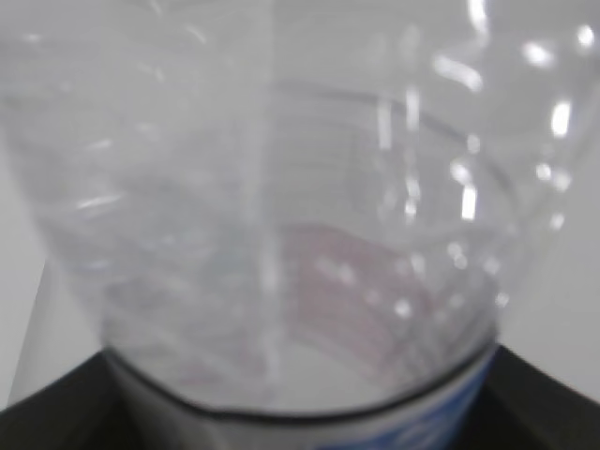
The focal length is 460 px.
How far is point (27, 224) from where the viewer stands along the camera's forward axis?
477mm

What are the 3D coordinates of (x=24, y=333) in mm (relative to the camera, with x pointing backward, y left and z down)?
(-461, 276, 125)

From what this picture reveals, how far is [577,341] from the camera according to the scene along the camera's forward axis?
28.8 centimetres

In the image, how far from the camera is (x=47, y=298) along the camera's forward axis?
0.49 metres

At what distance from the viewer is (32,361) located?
455 millimetres

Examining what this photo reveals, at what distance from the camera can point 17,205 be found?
45.9 cm

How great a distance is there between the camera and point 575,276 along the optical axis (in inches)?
11.97

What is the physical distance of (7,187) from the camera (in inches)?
17.55

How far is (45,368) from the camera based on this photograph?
45.1 centimetres

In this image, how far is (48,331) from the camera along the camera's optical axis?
0.47 m
